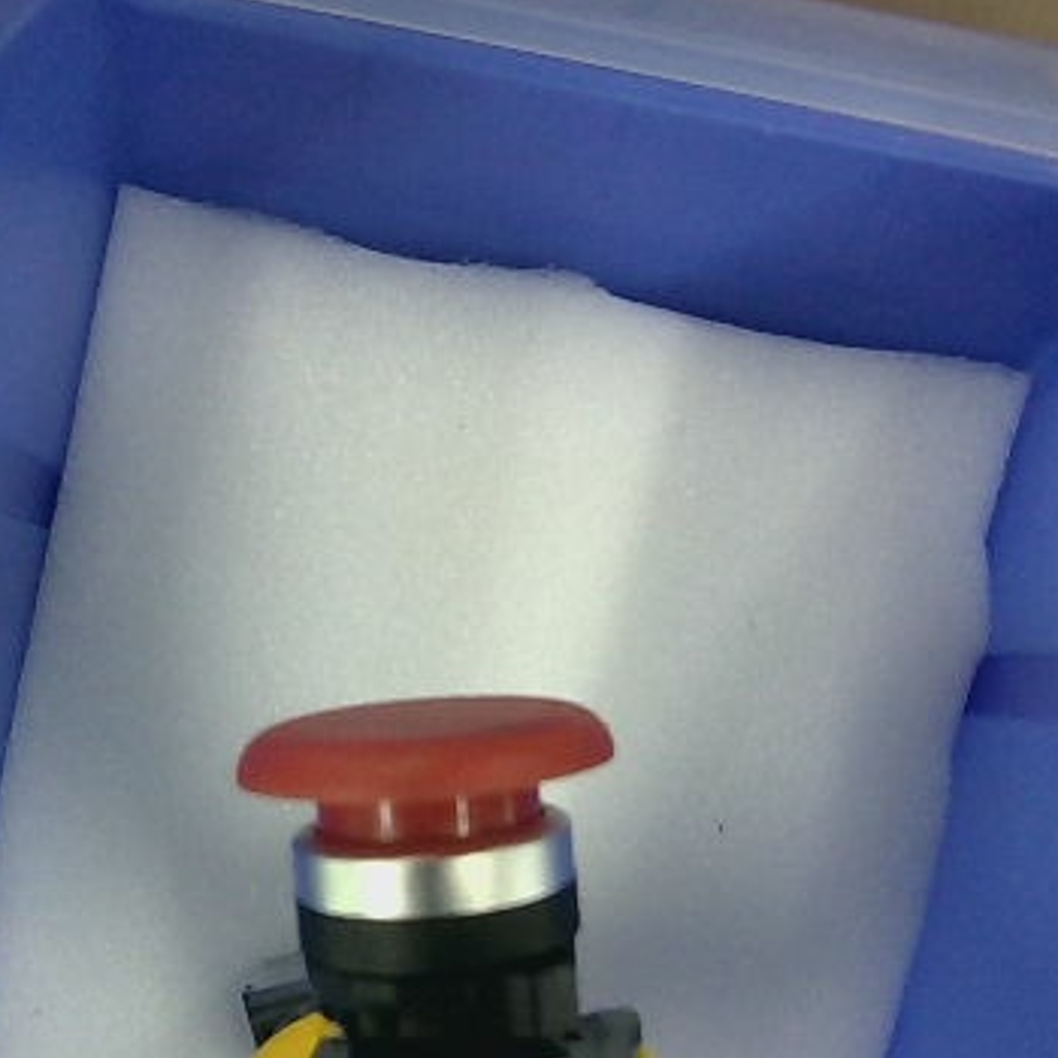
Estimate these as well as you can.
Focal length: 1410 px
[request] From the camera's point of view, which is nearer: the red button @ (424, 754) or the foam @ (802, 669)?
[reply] Looks like the red button.
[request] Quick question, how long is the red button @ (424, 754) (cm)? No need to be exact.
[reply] That's around 4 cm.
